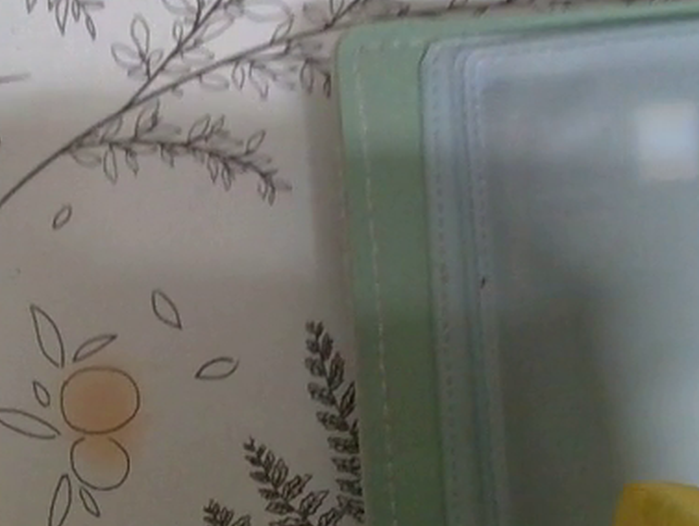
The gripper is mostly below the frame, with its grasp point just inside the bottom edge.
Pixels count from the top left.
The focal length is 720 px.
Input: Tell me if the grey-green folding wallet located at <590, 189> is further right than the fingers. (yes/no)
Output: Yes.
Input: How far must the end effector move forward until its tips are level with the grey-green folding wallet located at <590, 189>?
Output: 3.3cm.
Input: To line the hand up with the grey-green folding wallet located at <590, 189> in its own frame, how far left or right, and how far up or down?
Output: Right by 5.1cm / up by 3.3cm.
